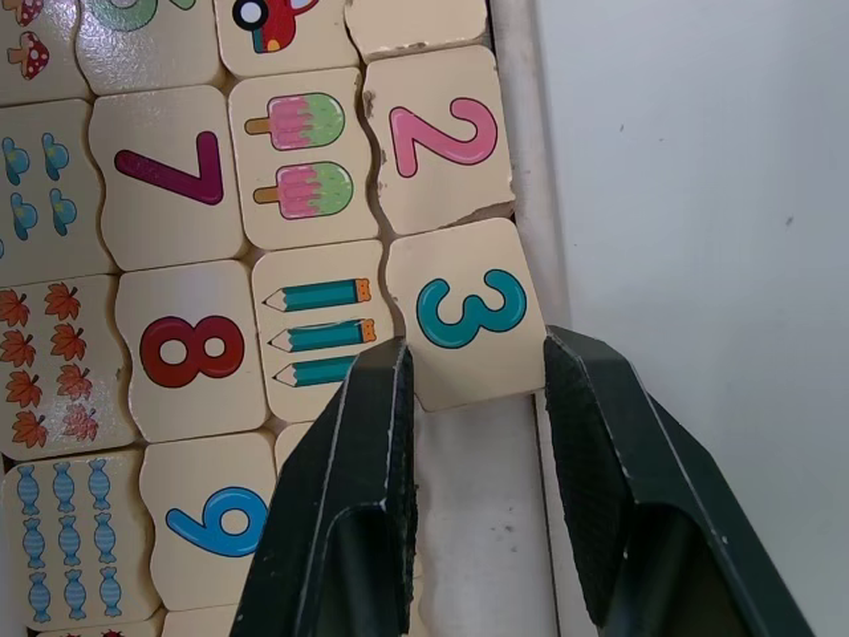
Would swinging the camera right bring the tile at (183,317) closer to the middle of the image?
no
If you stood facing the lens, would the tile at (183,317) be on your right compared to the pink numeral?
yes
